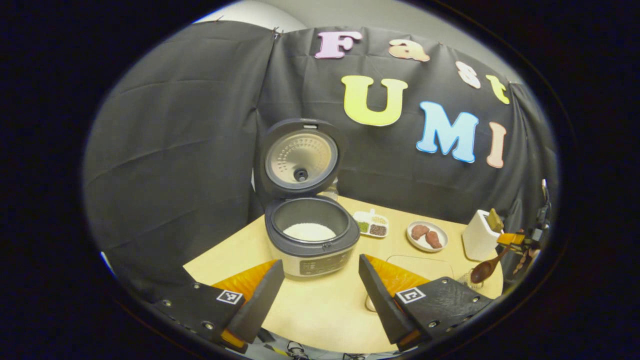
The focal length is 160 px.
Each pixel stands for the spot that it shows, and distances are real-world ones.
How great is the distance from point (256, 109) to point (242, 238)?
86.3 centimetres

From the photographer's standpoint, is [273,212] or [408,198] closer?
[273,212]

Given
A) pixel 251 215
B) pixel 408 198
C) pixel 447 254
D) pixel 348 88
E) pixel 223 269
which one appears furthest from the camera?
pixel 251 215

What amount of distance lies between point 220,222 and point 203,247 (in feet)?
0.753

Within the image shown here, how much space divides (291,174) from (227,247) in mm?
368

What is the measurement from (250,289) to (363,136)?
83.2 cm

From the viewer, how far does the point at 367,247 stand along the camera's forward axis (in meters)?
0.528

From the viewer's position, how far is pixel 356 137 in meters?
0.790

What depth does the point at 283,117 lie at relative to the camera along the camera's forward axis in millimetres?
856

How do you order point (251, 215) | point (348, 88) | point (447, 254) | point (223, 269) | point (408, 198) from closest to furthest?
1. point (223, 269)
2. point (447, 254)
3. point (348, 88)
4. point (408, 198)
5. point (251, 215)

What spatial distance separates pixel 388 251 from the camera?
1.674 feet

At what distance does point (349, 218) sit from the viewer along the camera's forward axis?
43.3 cm

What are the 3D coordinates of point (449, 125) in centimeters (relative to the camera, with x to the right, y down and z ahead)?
(67.4, -35.4, 57.5)

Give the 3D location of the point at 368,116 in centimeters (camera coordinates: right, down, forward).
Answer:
(24.0, -39.3, 72.1)

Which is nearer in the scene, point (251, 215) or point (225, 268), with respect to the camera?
point (225, 268)

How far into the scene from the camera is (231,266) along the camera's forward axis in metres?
0.372

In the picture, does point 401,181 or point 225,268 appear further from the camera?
point 401,181

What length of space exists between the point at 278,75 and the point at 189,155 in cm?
74.8

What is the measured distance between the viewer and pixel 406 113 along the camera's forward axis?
0.654 meters

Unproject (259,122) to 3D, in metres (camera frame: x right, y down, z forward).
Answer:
(-0.392, -0.448, 0.893)

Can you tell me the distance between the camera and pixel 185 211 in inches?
24.27

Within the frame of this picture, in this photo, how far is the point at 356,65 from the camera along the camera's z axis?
24.77 inches

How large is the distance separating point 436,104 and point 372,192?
67.7cm
